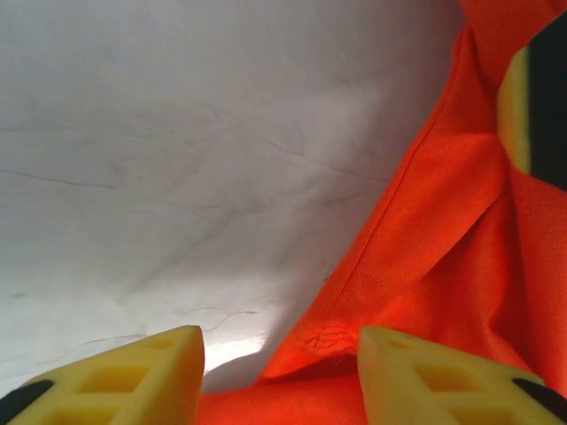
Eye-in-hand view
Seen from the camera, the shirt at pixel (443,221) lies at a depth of 5.3 inches.
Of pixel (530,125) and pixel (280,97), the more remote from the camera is pixel (280,97).
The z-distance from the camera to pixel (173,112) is 6.0 inches.
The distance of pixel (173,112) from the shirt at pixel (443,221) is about 4.8 inches.
